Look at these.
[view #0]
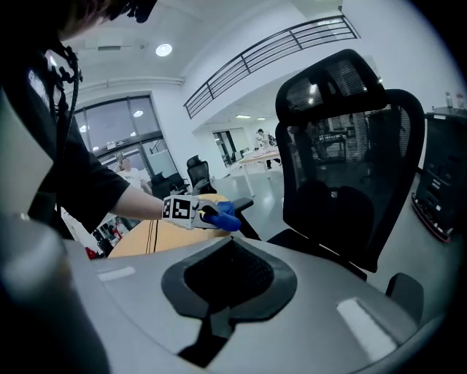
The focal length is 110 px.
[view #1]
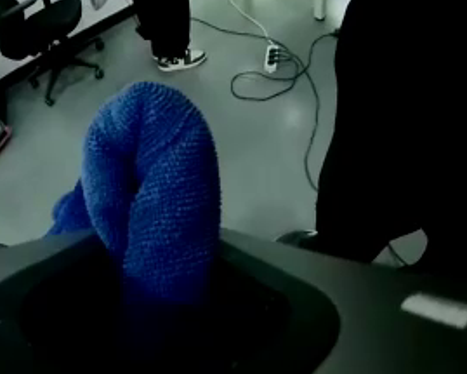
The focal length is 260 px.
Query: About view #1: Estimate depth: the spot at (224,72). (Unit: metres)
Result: 1.31
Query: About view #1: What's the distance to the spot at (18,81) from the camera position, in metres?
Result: 1.49
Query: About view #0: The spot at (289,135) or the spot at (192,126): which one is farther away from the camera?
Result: spot at (192,126)
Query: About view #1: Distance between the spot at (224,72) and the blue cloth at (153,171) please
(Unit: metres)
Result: 1.36
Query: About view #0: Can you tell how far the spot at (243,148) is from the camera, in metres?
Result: 6.56
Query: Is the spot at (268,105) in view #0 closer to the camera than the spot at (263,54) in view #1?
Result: No
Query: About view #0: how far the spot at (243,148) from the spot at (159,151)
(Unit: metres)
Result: 4.61
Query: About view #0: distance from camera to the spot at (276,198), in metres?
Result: 1.88
